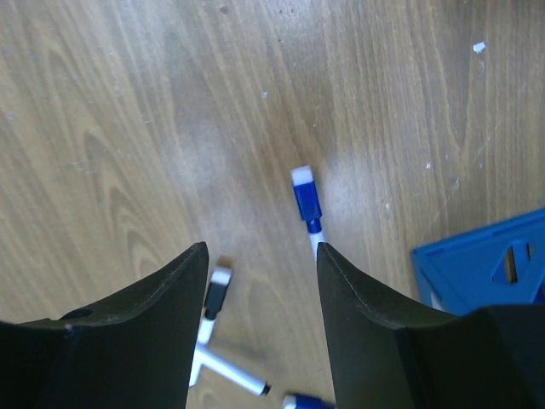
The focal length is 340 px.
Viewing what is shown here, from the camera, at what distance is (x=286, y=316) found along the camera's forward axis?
237 millimetres

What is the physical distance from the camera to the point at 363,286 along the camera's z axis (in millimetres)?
93

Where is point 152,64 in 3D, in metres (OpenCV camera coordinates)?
(-0.067, -0.077, 0.180)

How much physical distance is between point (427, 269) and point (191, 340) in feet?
0.47

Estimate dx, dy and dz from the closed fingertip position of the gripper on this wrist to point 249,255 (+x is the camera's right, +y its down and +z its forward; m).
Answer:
(-0.011, 0.012, 0.071)

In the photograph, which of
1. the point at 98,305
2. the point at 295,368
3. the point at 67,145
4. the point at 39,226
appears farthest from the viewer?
the point at 295,368

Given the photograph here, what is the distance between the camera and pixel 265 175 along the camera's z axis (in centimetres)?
20.0

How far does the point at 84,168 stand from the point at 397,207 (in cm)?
19.3

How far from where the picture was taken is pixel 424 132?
0.19 metres

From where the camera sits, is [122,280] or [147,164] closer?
[147,164]

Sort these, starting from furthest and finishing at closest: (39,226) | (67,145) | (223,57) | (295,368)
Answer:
(295,368)
(39,226)
(67,145)
(223,57)

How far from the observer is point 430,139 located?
0.621 ft

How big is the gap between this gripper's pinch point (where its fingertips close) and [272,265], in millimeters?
76

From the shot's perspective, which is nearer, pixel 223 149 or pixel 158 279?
pixel 158 279

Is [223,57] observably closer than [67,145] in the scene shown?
Yes

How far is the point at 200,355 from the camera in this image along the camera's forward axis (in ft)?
0.76

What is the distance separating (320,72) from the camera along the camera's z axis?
17.9 centimetres

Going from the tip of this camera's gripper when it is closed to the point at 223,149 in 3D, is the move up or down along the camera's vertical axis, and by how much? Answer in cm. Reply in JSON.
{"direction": "up", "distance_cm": 5.3}

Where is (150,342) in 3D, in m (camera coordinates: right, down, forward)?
(-0.030, 0.033, 0.080)

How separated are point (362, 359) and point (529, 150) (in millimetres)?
183

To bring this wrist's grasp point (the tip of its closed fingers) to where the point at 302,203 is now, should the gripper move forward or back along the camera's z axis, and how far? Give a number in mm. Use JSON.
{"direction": "forward", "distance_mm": 44}

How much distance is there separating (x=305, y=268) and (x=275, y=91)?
11.3 centimetres

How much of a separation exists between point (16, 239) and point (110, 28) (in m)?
0.15

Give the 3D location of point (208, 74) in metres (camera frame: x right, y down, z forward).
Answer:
(-0.036, -0.072, 0.181)

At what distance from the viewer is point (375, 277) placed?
223 mm

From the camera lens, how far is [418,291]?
0.742ft

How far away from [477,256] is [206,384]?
218 mm
